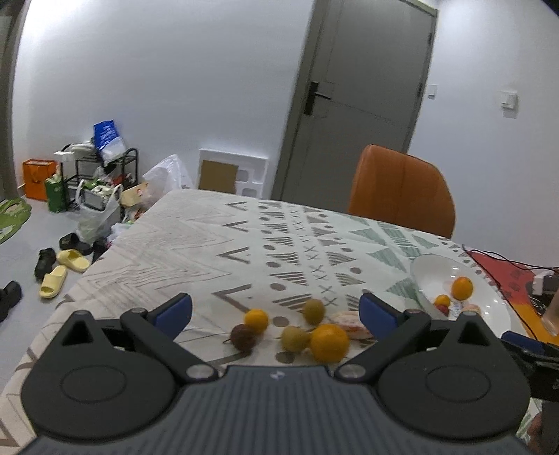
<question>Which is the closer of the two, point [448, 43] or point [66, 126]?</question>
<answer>point [448, 43]</answer>
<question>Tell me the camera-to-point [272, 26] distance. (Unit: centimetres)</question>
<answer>about 126 centimeters</answer>
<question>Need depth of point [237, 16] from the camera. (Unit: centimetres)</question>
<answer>about 121 centimeters</answer>
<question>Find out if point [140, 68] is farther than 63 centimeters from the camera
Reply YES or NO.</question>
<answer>YES</answer>
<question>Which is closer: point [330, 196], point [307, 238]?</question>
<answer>point [307, 238]</answer>
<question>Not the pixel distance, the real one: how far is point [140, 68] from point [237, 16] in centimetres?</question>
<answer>about 73 centimeters</answer>
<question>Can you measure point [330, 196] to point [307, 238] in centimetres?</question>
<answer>about 146 centimeters</answer>
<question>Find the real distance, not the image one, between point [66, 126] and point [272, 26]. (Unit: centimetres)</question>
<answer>about 172 centimeters</answer>
